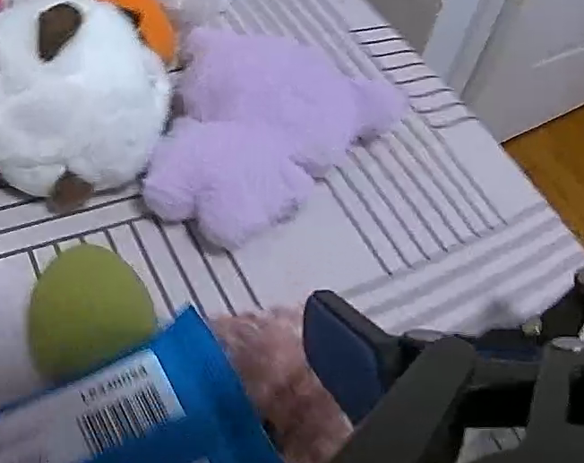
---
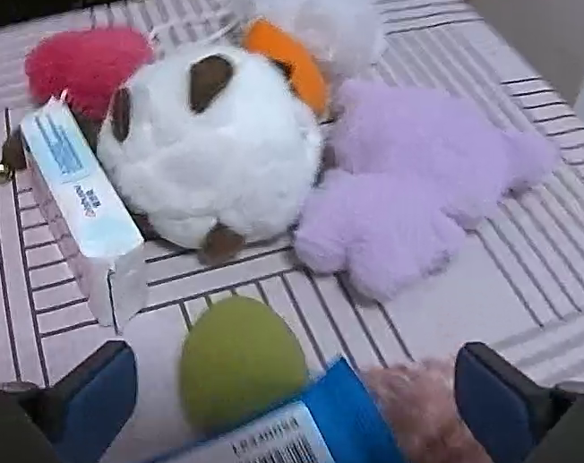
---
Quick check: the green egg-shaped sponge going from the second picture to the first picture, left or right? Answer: left
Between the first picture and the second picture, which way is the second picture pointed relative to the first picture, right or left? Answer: left
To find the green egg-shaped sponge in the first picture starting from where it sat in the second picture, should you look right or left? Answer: left
